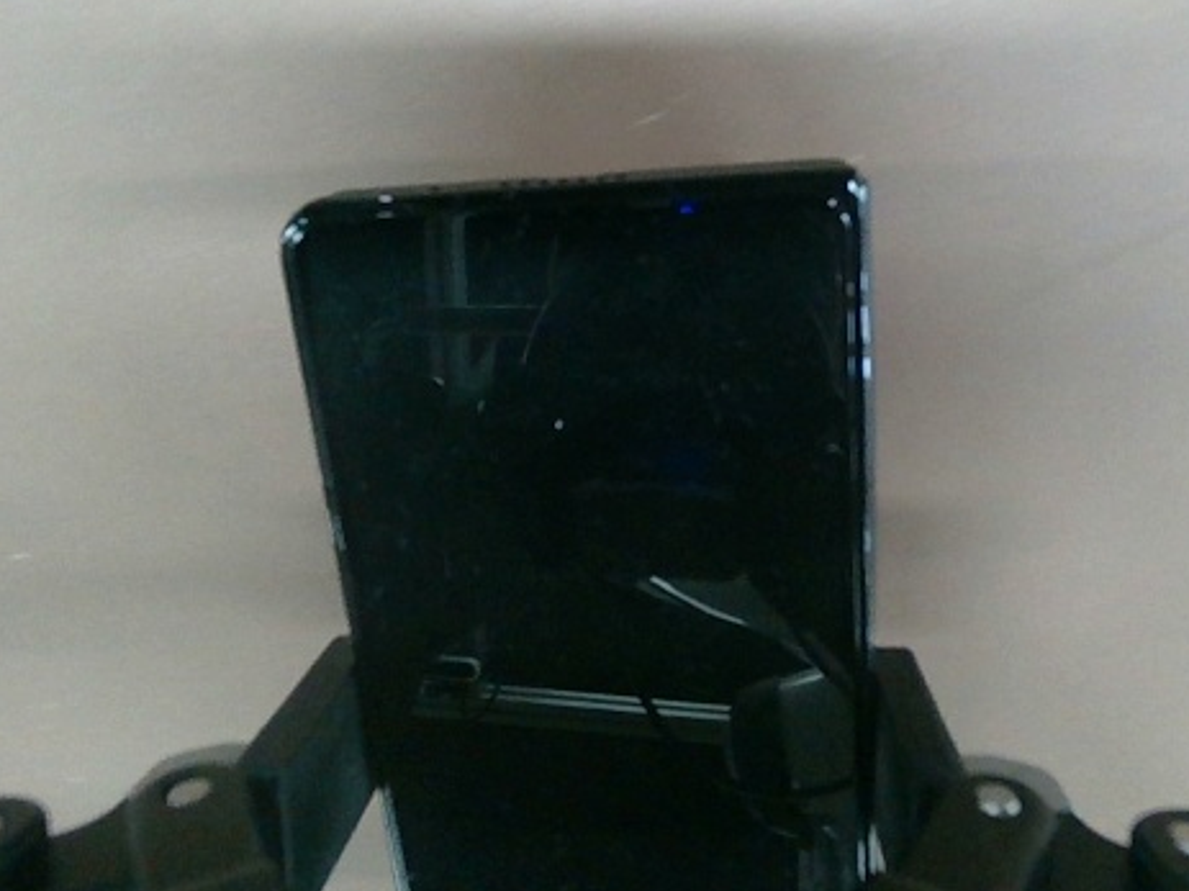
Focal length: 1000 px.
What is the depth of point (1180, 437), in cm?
19.1
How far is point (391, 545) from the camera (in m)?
0.129
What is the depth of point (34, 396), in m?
0.186
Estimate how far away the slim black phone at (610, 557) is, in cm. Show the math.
True span ≈ 6.9 cm
Edges: (343, 573), (868, 543)
Span in pixels = √((868 - 343)² + (573 - 543)²) = 526 px
Distance from the camera = focal length · true span / span in pixels = 1000 · 6.9 / 526 = 13.1 cm
